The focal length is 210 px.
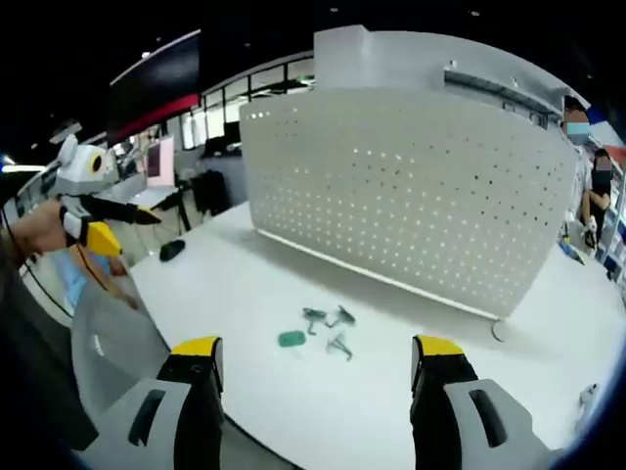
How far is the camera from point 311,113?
1.093 feet

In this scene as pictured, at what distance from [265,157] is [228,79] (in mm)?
5133

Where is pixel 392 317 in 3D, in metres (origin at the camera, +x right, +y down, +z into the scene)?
(0.138, 0.137, 0.342)

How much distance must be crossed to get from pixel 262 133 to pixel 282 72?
404.1 cm

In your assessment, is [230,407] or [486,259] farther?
[486,259]

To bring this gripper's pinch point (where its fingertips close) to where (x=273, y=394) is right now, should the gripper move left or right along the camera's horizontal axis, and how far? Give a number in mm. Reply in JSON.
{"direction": "left", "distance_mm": 73}

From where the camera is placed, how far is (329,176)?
0.384 metres

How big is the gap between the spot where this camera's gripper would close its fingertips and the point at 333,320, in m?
0.233

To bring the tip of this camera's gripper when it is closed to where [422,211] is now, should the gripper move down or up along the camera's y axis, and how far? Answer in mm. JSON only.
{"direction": "up", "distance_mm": 106}

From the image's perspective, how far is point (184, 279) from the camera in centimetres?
43.1

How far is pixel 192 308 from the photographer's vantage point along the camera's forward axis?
35.7 cm

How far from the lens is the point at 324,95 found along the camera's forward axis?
302 millimetres

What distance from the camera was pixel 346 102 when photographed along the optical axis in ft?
0.949

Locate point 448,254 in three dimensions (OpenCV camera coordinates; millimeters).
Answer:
(232, 20, 313)

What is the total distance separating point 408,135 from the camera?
26.4 centimetres

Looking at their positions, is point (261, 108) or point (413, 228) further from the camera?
point (261, 108)

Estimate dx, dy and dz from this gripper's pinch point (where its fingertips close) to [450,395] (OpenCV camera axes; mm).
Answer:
(33, -5, -84)

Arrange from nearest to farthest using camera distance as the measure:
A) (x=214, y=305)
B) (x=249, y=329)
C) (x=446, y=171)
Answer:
(x=446, y=171)
(x=249, y=329)
(x=214, y=305)

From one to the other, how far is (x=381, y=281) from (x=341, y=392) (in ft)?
0.818

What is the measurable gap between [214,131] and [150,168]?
468.5 centimetres

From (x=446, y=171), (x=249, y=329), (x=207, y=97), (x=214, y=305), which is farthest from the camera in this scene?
(x=207, y=97)

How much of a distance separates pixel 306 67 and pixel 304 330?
4.124 m

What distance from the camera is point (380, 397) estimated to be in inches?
8.72

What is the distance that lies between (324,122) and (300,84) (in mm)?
3818

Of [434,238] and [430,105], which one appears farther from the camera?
[434,238]

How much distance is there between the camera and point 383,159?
307mm

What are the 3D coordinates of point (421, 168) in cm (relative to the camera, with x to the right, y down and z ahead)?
(16.2, -11.4, 27.9)
